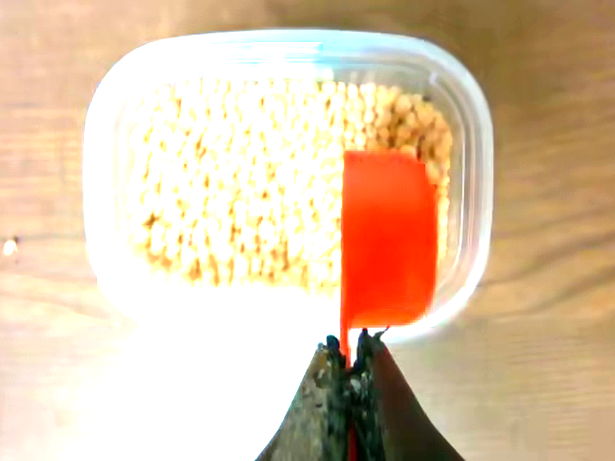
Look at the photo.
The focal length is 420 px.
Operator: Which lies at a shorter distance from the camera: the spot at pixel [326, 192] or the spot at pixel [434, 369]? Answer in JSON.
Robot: {"value": "spot at pixel [326, 192]"}
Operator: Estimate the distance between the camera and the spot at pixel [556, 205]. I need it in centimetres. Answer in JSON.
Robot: {"value_cm": 21.4}
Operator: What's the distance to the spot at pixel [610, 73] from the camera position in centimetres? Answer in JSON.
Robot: {"value_cm": 20.5}
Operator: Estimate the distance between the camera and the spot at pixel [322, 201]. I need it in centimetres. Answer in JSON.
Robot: {"value_cm": 19.0}
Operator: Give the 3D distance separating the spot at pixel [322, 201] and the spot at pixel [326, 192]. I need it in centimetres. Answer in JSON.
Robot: {"value_cm": 0.4}
